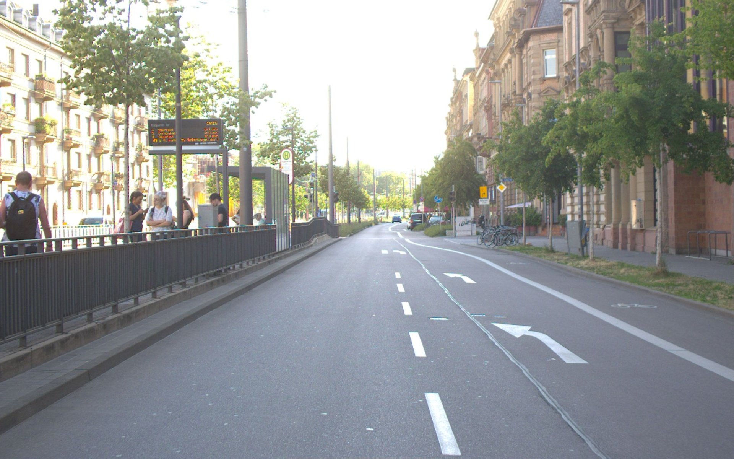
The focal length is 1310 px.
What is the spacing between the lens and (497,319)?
19818mm

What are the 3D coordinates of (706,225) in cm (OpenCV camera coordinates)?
(1119, 2, 4287)

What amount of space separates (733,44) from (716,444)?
487 inches

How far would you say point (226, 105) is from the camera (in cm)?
3288

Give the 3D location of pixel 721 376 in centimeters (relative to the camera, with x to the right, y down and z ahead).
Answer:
(359, 152, 1318)

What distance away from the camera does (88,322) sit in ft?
48.4

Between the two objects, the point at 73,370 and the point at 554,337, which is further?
the point at 554,337

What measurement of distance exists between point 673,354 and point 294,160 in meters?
35.1

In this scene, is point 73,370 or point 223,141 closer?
point 73,370

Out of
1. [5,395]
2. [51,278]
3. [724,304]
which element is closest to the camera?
[5,395]

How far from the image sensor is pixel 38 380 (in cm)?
1102

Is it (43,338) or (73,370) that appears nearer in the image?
(73,370)

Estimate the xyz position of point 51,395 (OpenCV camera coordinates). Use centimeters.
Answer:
(-245, 133, 1024)

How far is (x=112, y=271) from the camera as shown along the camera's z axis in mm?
15417

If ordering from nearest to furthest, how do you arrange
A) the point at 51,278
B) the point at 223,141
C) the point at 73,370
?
the point at 73,370 < the point at 51,278 < the point at 223,141

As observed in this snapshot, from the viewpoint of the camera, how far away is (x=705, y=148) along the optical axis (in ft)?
99.7

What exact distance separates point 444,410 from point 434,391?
1134 millimetres

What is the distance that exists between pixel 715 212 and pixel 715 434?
113ft

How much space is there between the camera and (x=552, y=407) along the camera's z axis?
1084cm

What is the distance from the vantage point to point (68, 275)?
13.2 meters

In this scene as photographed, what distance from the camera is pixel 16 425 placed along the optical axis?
909cm

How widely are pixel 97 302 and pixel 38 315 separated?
8.07 feet

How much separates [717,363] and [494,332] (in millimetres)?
3938
